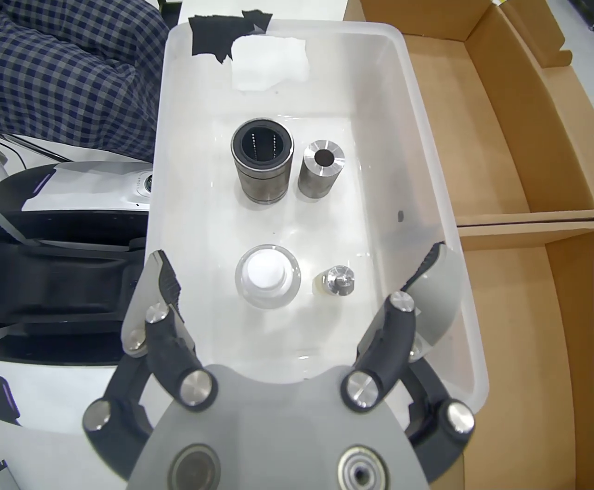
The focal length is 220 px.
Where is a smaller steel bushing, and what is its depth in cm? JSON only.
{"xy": [321, 170], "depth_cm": 19.8}
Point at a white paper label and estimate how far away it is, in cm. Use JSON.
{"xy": [268, 62], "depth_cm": 20.3}
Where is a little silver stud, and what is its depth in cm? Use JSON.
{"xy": [339, 280], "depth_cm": 17.7}
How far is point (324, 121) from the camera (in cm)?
27.0
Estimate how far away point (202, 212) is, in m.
0.233
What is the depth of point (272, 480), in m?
0.043
